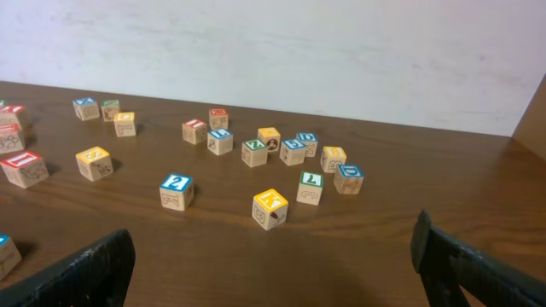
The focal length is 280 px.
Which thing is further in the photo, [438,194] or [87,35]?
[87,35]

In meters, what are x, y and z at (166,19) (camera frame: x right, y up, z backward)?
(-0.202, 0.259, -0.536)

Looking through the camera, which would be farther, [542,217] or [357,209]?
[542,217]

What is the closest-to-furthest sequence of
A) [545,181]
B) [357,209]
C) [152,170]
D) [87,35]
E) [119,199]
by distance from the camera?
[119,199] → [357,209] → [152,170] → [545,181] → [87,35]

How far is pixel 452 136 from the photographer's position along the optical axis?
609 millimetres

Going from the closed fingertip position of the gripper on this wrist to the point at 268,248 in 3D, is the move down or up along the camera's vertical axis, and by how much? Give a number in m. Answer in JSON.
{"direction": "down", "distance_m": 0.070}

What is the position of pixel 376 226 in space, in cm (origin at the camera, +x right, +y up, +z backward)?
(13.3, -9.3, -34.5)

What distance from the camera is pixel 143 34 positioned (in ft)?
1.812

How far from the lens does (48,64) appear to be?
0.590m

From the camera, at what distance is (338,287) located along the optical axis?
0.268 m

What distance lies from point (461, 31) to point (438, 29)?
4.5 centimetres

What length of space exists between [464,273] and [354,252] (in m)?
0.254

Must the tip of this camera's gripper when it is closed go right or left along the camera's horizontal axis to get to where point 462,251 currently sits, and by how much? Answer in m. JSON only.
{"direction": "right", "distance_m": 0.051}

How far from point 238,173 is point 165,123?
8.04 inches

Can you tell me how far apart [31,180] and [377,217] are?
0.439 meters

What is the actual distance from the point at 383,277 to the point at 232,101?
0.462 metres

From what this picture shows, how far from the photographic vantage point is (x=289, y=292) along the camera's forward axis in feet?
0.850

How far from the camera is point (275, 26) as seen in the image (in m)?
0.537

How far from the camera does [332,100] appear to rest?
61.1cm

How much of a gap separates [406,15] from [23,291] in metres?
0.626

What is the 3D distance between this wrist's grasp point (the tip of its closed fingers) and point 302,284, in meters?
0.200

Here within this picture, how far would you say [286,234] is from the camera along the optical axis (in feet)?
1.050

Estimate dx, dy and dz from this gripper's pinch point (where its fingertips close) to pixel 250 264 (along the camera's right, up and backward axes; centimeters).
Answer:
(-2.0, -8.0, -18.6)

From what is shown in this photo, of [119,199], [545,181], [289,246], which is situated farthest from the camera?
[545,181]

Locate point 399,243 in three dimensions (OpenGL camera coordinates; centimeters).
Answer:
(15.3, -10.8, -32.6)

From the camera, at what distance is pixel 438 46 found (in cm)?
54.6

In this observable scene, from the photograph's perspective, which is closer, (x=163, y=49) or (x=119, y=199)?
(x=119, y=199)
